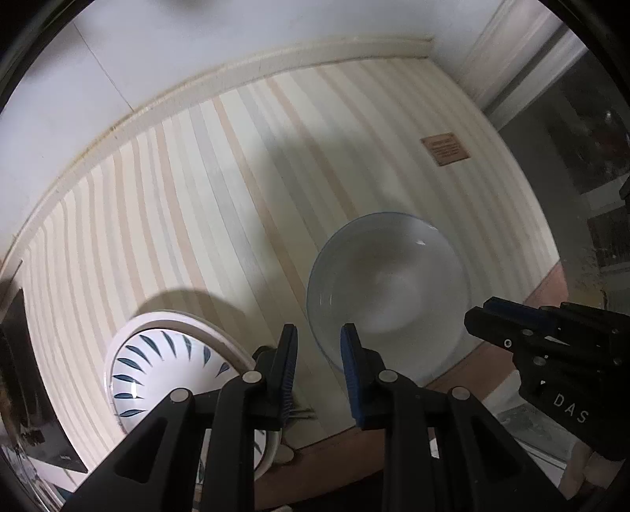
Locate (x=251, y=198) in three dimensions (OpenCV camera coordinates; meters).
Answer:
(-0.071, -0.077, 0.250)

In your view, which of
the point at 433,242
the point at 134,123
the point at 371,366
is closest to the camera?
the point at 371,366

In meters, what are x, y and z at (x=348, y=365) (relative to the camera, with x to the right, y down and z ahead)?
(0.012, 0.038, 0.089)

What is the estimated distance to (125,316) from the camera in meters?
0.221

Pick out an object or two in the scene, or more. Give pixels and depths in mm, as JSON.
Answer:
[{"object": "brown label", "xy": [445, 148], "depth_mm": 282}, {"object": "striped tablecloth", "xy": [220, 220], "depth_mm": 244}]

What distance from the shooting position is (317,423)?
0.733ft

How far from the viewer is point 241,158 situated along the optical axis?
0.256 meters

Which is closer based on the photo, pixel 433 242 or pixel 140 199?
pixel 433 242

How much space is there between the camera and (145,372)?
0.193 meters

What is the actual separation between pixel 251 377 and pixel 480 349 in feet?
0.980

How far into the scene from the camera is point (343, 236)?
0.151 meters

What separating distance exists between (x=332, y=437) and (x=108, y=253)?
1.167 ft

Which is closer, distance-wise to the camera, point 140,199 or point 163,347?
point 163,347

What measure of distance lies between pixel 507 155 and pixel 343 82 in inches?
12.32

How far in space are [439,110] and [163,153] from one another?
1.381 ft

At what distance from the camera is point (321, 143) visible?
0.872ft

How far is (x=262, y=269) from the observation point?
0.241 m

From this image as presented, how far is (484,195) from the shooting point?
27.7cm
